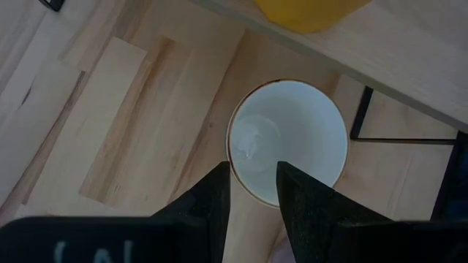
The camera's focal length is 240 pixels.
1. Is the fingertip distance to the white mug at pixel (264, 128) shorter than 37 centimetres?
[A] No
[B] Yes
[B]
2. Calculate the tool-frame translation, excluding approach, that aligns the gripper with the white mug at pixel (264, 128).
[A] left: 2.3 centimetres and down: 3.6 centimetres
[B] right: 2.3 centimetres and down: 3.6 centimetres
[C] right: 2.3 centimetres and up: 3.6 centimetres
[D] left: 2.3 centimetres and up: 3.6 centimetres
[B]
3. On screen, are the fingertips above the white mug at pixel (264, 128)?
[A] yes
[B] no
[B]
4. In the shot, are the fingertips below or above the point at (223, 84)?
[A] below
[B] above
[A]
